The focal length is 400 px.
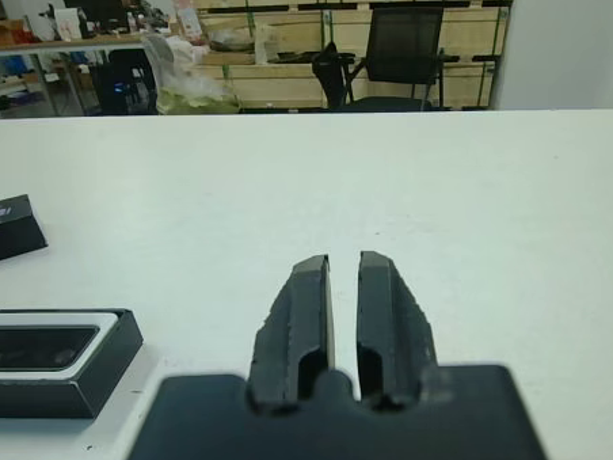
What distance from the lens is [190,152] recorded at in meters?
0.517

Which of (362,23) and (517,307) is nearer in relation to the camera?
(517,307)

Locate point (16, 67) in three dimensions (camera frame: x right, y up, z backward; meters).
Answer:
(-2.661, 1.483, -4.140)

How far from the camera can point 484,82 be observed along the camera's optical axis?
2854 millimetres

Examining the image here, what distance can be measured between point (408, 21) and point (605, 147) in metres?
2.355

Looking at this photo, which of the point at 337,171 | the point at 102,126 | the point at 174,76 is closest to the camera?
the point at 337,171

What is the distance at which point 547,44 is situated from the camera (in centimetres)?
224.6

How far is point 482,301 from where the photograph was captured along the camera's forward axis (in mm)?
218

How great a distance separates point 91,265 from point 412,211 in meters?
0.241

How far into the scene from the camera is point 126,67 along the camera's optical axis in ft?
11.043

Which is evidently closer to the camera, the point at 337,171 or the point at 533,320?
the point at 533,320

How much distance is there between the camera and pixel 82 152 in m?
0.547

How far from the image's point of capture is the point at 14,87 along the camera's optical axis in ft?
12.912

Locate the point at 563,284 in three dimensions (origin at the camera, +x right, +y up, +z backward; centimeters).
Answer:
(15.3, -3.2, -22.5)

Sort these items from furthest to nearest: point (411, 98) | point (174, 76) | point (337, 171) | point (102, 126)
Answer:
point (174, 76) → point (411, 98) → point (102, 126) → point (337, 171)

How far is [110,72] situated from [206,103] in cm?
104.5

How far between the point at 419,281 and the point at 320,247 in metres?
0.077

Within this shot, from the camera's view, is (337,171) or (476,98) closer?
(337,171)

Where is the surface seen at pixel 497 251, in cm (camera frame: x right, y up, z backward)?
(13.0, -1.4, -26.5)

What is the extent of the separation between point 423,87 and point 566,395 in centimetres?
286.8

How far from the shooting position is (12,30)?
10.617 feet

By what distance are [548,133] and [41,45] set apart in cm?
345.1

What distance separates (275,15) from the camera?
3.030 metres
